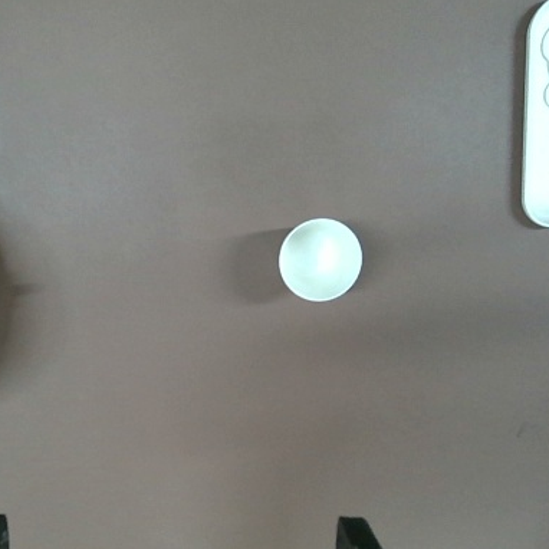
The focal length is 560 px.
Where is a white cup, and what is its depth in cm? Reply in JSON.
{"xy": [322, 252], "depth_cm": 59.3}
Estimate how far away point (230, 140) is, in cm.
57.6
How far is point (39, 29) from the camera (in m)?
0.553
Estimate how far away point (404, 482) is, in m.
0.663
